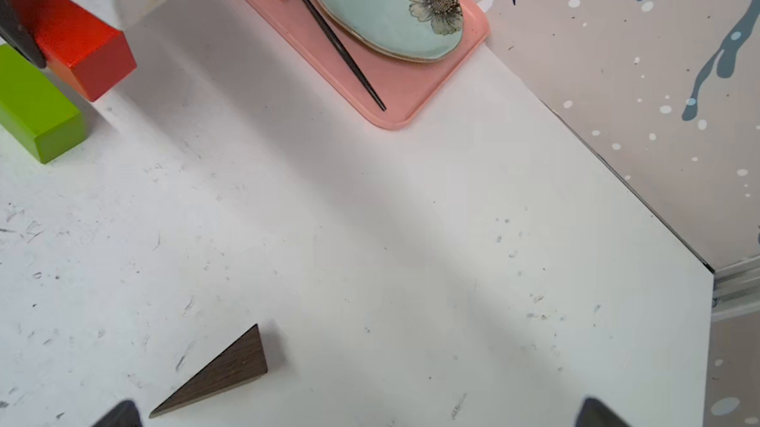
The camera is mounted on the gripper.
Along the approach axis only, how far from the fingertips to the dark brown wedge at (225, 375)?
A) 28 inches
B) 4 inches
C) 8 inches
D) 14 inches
B
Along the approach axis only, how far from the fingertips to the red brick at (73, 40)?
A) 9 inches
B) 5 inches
B
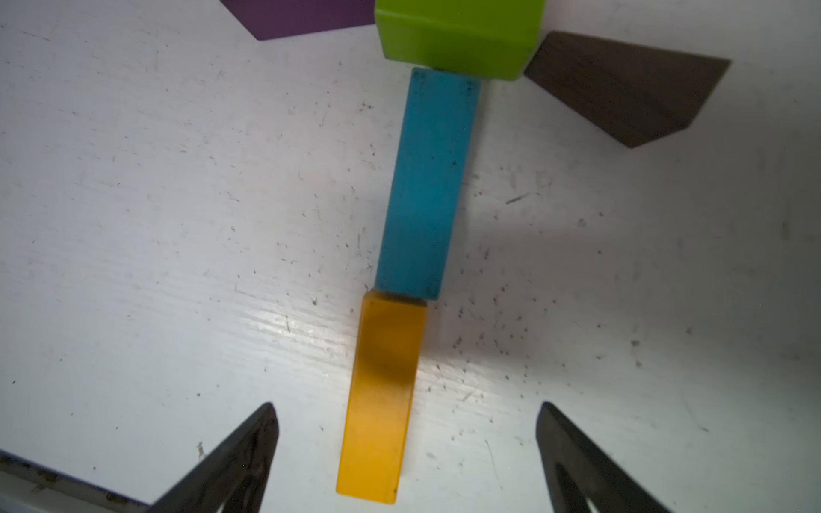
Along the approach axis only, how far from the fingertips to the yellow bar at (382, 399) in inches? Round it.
1 inch.
